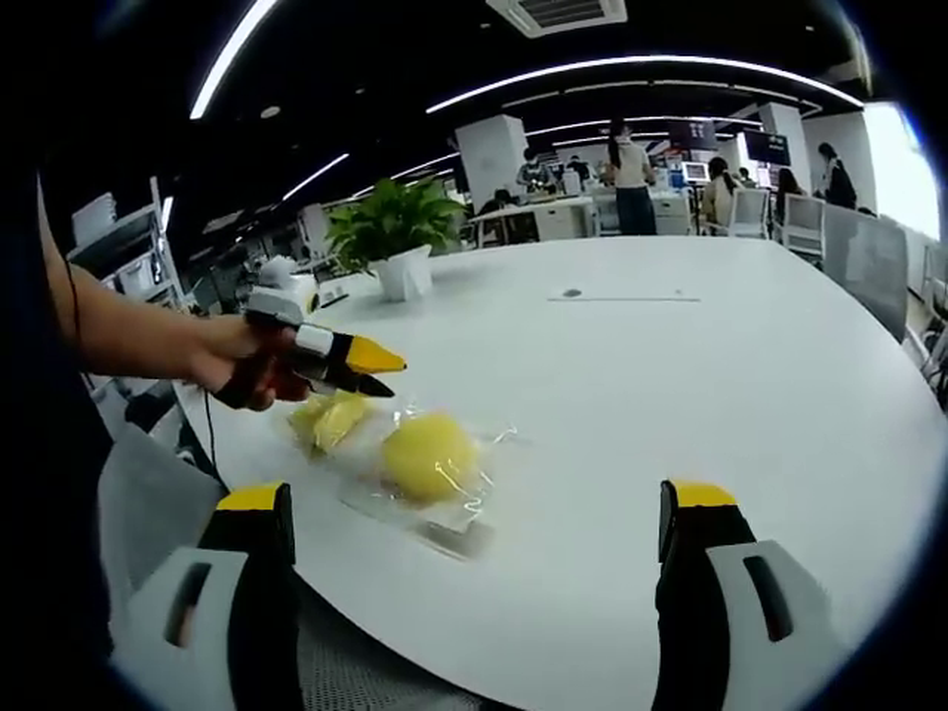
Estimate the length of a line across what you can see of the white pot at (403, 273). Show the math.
Real size: about 13.7 cm
Opposite edges: (381, 285), (429, 269)
Apparent size = sqrt((429 - 381)^2 + (285 - 269)^2) = 51 px
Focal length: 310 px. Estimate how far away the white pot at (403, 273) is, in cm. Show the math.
Distance = focal length * real size / apparent size = 310 * 13.7 / 51 = 83.3 cm
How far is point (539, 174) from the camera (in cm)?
389.8
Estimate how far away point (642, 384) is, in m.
0.31
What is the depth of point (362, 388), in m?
0.29
